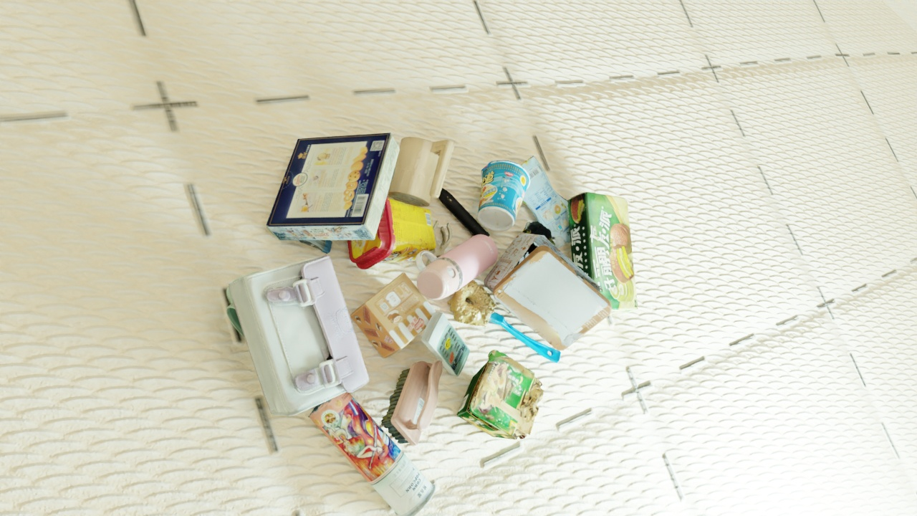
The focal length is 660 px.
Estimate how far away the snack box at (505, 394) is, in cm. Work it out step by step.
Edge pixels: (470, 380), (534, 419)
Physical size: about 12.4 cm
Apparent size = sqrt((534 - 470)^2 + (419 - 380)^2) = 75 px
Depth = focal length * physical size / apparent size = 660 * 12.4 / 75 = 109.1 cm
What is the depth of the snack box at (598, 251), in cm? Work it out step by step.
Edge pixels: (601, 194), (612, 309)
Physical size: about 23.3 cm
Apparent size = sqrt((612 - 601)^2 + (309 - 194)^2) = 116 px
Depth = focal length * physical size / apparent size = 660 * 23.3 / 116 = 132.6 cm
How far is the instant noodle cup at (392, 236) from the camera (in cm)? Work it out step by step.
Edge pixels: (347, 243), (432, 221)
Physical size: about 14.9 cm
Apparent size = sqrt((432 - 347)^2 + (243 - 221)^2) = 88 px
Depth = focal length * physical size / apparent size = 660 * 14.9 / 88 = 111.8 cm
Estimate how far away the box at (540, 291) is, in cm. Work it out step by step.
Edge pixels: (505, 250), (590, 328)
Physical size: about 20.4 cm
Apparent size = sqrt((590 - 505)^2 + (328 - 250)^2) = 115 px
Depth = focal length * physical size / apparent size = 660 * 20.4 / 115 = 117.1 cm
